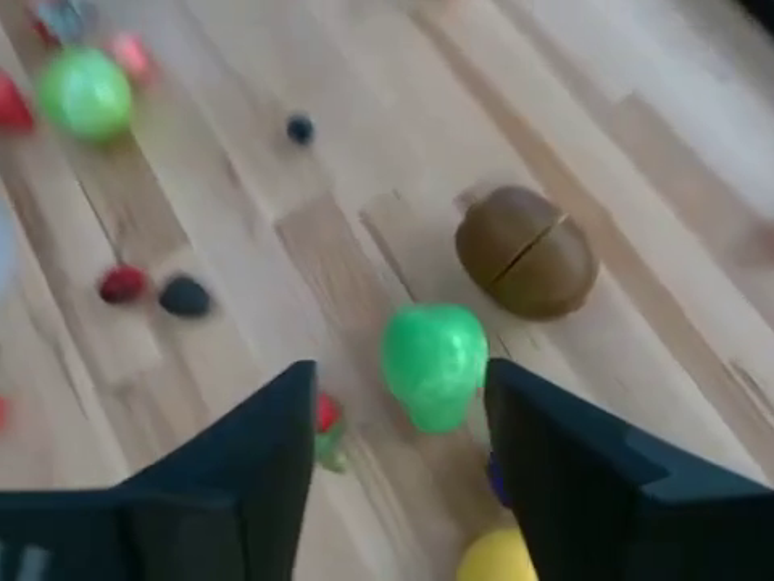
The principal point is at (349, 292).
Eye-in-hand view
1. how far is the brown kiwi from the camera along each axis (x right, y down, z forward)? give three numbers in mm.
(74, -14, 225)
